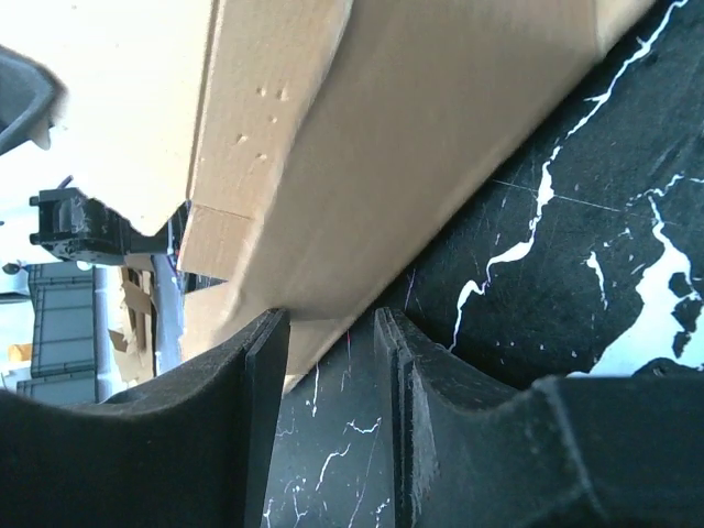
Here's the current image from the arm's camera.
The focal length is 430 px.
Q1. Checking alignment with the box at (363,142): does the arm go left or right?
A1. Right, I think.

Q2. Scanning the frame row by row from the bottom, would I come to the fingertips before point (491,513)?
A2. No.

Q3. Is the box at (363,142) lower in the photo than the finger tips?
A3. No.

